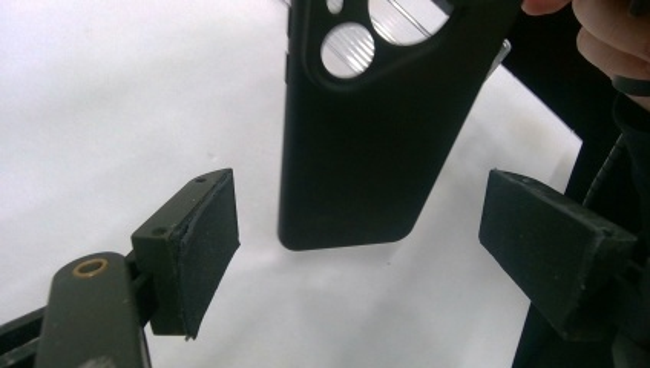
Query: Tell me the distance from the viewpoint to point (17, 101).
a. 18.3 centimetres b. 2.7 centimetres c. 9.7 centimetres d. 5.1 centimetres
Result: a.
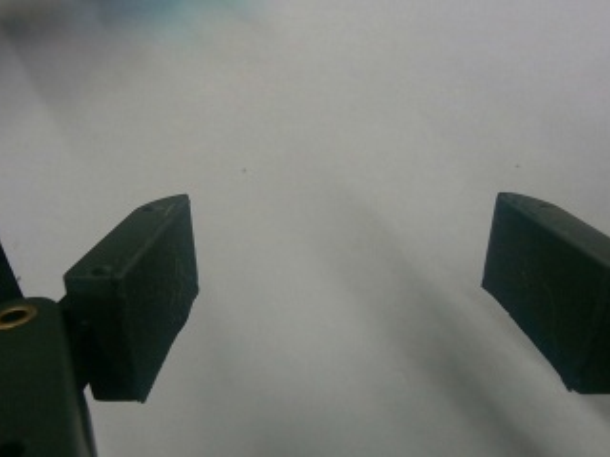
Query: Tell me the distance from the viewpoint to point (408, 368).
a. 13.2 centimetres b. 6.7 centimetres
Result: a.
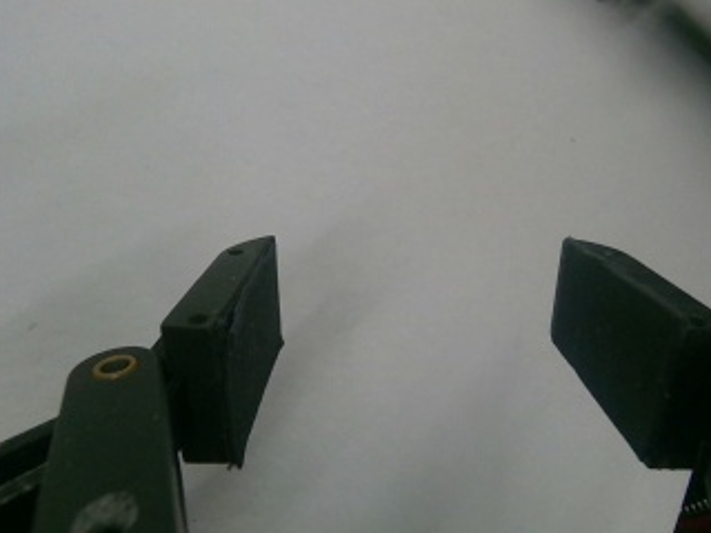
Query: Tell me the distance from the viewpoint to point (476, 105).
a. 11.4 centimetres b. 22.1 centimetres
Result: b.
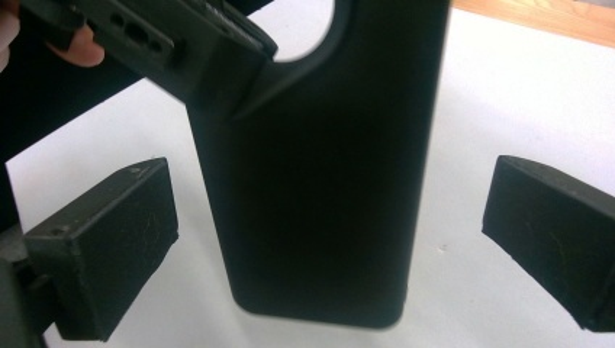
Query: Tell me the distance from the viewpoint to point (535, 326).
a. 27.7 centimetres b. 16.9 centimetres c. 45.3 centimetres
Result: b.
